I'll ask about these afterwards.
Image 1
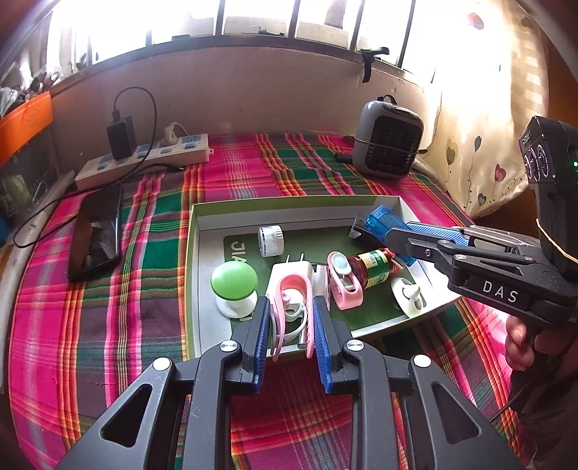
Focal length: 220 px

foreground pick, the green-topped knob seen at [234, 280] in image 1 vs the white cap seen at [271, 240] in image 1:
the green-topped knob
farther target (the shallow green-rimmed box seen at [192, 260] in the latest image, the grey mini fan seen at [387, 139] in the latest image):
the grey mini fan
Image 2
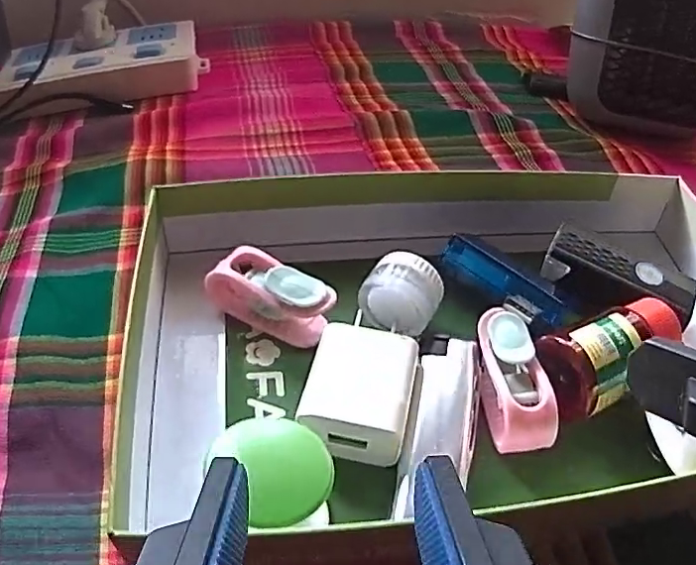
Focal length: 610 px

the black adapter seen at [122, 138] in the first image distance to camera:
9.9in
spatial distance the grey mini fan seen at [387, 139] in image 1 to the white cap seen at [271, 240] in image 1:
10.4in
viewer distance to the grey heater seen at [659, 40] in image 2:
12.6in
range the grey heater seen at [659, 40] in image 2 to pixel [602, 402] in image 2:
10.1in
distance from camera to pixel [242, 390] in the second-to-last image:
2.6in
